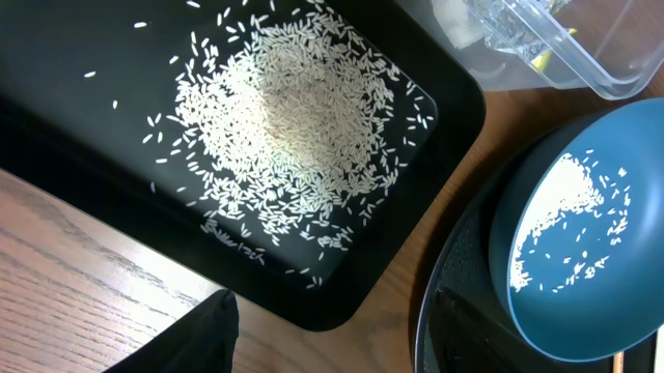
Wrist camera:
Question: From the tips of the fingers, how far is it to the shallow black rectangular tray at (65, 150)?
Answer: 19.7 centimetres.

